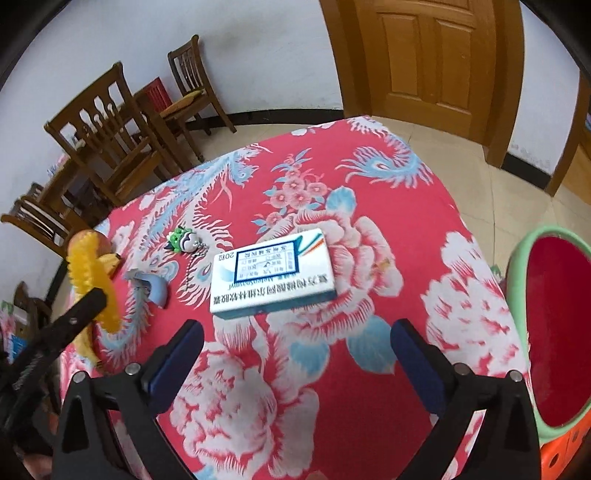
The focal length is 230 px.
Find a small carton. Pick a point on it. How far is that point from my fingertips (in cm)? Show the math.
Where the fingertips would meet: pixel (297, 319), depth ≈ 12.9 cm
Small carton: pixel (286, 272), depth ≈ 15.0 cm
Forward = object depth - fingertip depth = 15.0 - 12.9 = 2.1 cm
Right of the fingertips ≈ -0.7 cm
Down from the fingertips ≈ -2.6 cm
Total distance = √(forward² + right² + down²) = √(2.1² + (-0.7)² + (-2.6)²) = 3.4 cm
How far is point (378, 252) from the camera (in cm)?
16.3
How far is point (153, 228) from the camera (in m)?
0.26
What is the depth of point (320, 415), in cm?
11.4
